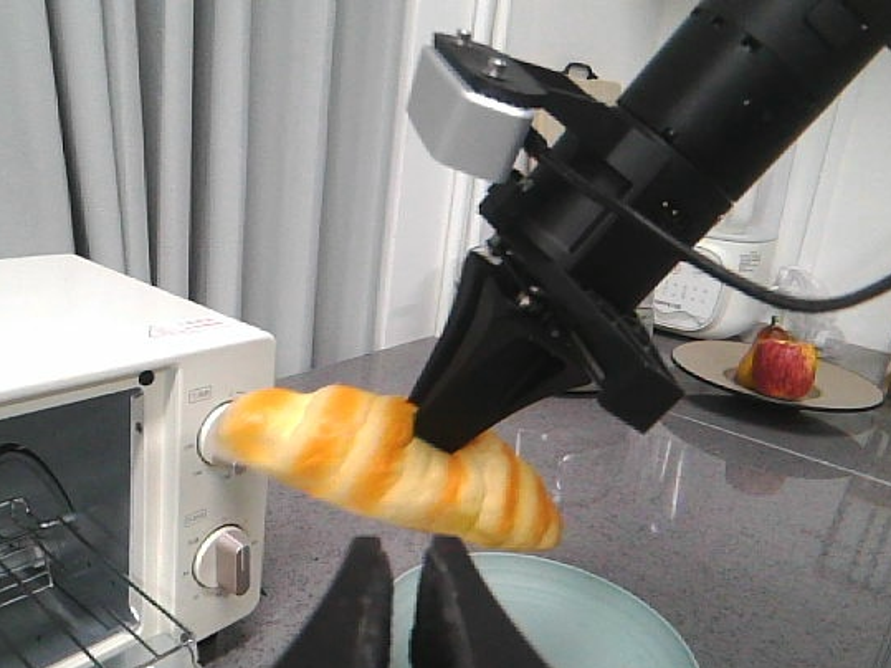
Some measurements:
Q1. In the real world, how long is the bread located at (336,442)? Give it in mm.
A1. 138 millimetres

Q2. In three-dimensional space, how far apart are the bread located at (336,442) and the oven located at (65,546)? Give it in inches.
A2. 10.1 inches

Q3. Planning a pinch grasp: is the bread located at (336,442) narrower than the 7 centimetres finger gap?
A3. Yes

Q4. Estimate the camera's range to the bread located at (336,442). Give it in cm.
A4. 30.0 centimetres

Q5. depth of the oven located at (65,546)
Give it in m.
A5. 0.474 metres

